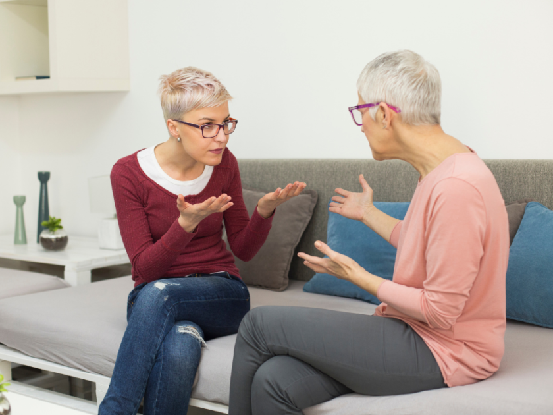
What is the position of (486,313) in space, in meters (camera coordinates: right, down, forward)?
(0.47, 0.24, 1.24)

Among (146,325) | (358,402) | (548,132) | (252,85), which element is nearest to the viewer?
(358,402)

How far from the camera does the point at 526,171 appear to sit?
1915 millimetres

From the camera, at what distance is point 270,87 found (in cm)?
265

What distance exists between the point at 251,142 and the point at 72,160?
1.31 m

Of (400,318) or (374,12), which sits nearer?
(400,318)

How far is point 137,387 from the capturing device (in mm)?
1498

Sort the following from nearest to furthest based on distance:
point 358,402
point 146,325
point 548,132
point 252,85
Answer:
point 358,402
point 146,325
point 548,132
point 252,85

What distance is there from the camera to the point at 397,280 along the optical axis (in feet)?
4.28

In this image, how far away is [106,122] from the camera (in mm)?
3226

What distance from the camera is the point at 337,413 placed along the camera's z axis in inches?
52.1

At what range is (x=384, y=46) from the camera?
232 cm

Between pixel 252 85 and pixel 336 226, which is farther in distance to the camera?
pixel 252 85

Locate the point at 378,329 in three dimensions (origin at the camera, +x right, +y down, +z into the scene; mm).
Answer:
(238, 283, 1284)

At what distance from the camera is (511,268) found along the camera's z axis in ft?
5.72

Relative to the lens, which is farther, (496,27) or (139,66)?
(139,66)

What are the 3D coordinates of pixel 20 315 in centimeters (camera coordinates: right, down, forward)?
(-94, 39, 200)

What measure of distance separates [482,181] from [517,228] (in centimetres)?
79

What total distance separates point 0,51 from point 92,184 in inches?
37.8

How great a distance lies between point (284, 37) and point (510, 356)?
1.72 meters

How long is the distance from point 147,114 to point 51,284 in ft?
3.55

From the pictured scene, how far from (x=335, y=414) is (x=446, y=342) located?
318 mm

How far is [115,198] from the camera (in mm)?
1788
